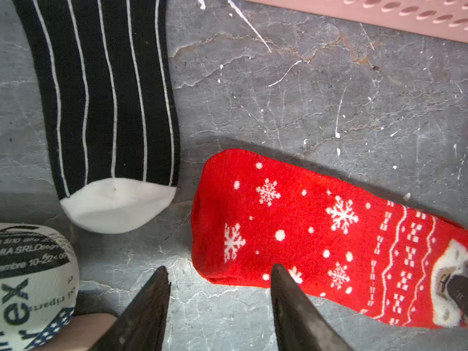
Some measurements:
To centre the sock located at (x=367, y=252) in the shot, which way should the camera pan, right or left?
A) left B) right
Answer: B
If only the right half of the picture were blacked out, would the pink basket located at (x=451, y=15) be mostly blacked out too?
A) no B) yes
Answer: B
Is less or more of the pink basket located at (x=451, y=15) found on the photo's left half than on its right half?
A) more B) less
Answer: B
